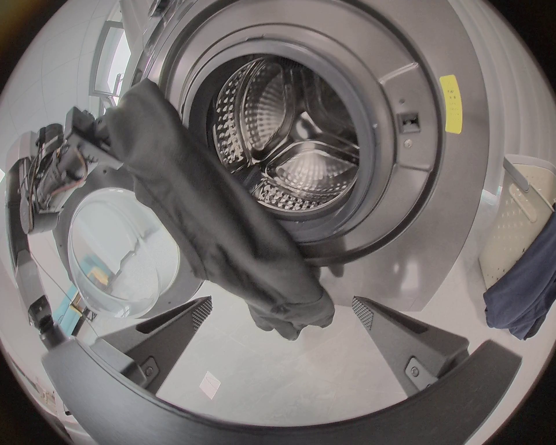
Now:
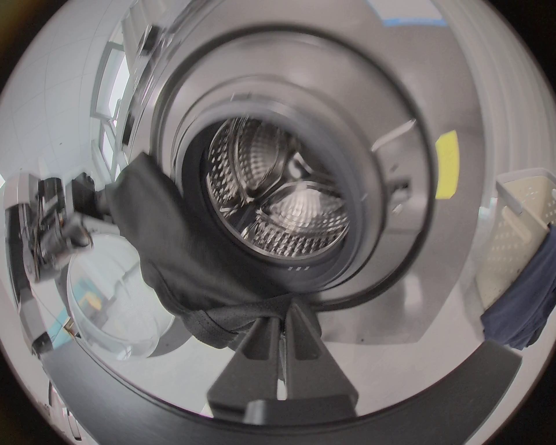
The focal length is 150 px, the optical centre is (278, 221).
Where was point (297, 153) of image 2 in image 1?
[305, 112]
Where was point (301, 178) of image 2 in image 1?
[309, 138]
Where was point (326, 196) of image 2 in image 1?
[334, 159]
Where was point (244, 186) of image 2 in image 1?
[250, 148]
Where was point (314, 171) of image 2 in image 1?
[321, 131]
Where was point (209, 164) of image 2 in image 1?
[216, 114]
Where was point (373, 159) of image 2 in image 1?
[382, 90]
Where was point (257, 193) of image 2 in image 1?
[262, 155]
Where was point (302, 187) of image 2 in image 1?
[309, 147]
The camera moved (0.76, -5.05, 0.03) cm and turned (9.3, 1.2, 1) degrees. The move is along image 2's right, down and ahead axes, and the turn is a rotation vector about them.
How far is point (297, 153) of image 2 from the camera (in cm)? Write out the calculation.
Same point in image 1: (305, 112)
Lens distortion: too large to triangulate
Estimated depth ~ 40.6 cm
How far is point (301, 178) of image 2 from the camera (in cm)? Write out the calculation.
Same point in image 1: (309, 138)
Lens distortion: too large to triangulate
Estimated depth ~ 44.9 cm
